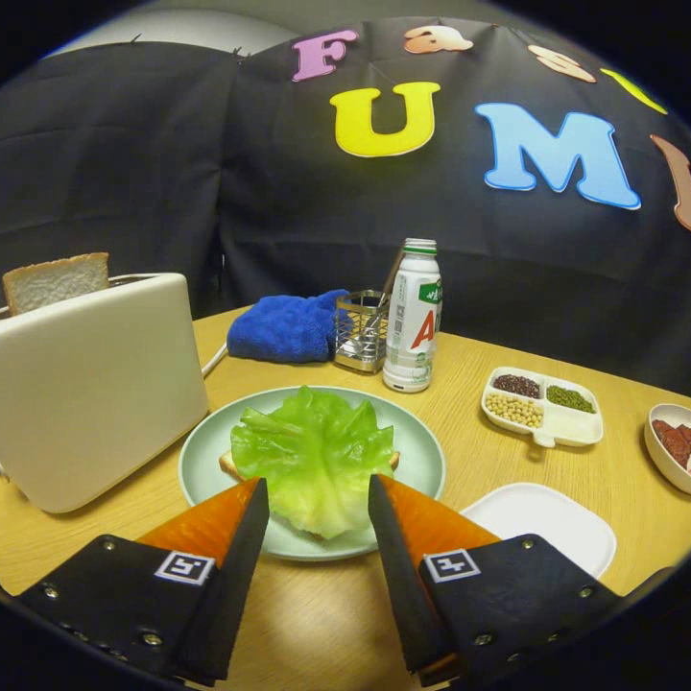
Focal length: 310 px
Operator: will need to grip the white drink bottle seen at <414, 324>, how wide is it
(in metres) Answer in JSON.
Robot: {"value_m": 0.061}
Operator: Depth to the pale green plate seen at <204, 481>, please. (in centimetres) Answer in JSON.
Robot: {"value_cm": 21.1}
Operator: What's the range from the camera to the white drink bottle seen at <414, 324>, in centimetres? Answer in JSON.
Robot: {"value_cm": 34.5}
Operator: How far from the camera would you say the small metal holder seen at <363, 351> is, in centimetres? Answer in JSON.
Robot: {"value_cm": 43.0}
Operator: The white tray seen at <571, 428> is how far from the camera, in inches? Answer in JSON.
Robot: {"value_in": 10.1}
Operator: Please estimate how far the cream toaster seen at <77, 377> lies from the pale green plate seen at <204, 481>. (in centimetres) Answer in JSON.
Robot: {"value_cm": 12.9}
